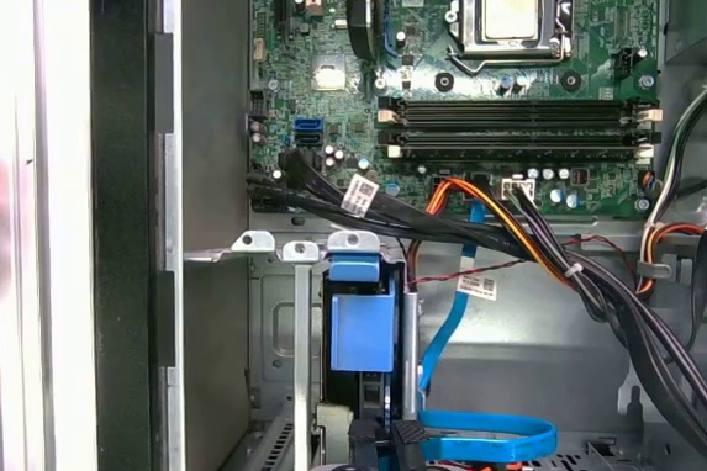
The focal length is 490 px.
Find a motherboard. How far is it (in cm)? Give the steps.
Location: (496, 69)
Opposite edges: (251, 85), (657, 85)
Span in pixels = 657 − 251 = 406 px
Actual span ≈ 24.5 cm
Depth = focal length × actual span ÷ span in pixels = 490 × 24.5 ÷ 406 = 29.6 cm
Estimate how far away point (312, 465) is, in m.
0.175
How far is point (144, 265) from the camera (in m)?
0.154
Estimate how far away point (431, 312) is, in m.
0.321
